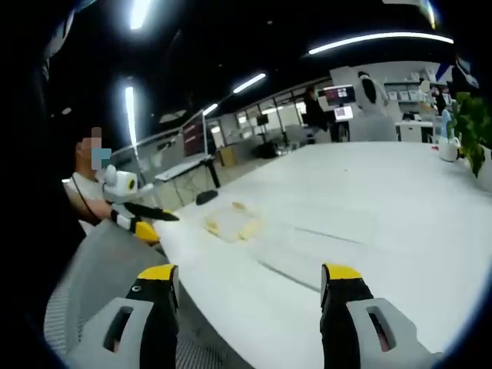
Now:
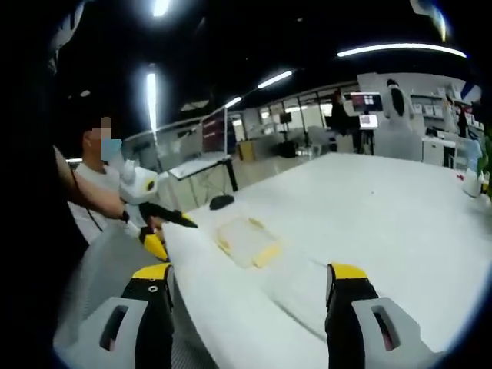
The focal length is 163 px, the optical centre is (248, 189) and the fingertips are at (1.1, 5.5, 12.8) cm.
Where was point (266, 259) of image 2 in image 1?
[252, 232]
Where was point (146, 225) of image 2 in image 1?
[135, 217]
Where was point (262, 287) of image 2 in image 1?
[249, 254]
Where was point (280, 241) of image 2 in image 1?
[264, 217]
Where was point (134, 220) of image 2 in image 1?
[123, 213]
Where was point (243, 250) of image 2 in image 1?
[229, 229]
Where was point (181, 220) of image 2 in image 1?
[170, 216]
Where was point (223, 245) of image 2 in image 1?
[211, 227]
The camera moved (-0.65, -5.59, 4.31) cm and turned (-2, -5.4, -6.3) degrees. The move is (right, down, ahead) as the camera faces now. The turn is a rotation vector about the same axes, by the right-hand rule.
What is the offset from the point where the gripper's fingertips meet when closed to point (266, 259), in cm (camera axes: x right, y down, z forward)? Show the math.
Match in image 1: (252, 232)
Lens distortion: too large to triangulate
Estimated depth ≈ 30.2 cm
Right of the camera ≈ 3.6 cm
Down from the camera ≈ 13.9 cm
Offset = (right, down, depth) − fingertips = (3.6, 13.9, 30.2) − (1.1, 5.5, 12.8) = (2.5, 8.4, 17.4) cm
Between the fingers? no
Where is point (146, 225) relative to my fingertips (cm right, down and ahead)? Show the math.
Match in image 1: (135, 217)
Lens distortion: too large to triangulate
Estimated depth ≈ 25.1 cm
Right of the camera ≈ -18.7 cm
Down from the camera ≈ 6.6 cm
Offset = (right, down, depth) − fingertips = (-18.7, 6.6, 25.1) − (1.1, 5.5, 12.8) = (-19.8, 1.1, 12.3) cm
Between the fingers? no
